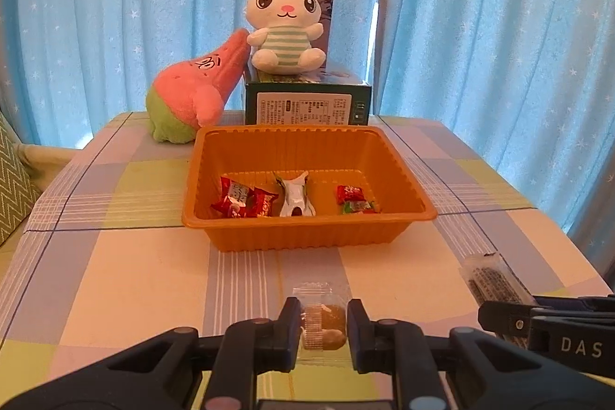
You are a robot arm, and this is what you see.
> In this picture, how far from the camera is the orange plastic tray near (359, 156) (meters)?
About 0.525 m
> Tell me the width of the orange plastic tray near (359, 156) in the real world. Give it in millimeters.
About 269 mm
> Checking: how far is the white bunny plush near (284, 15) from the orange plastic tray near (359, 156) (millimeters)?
About 254 mm
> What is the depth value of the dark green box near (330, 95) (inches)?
About 20.8 in
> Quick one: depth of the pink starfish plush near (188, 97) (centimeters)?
About 52.4 cm
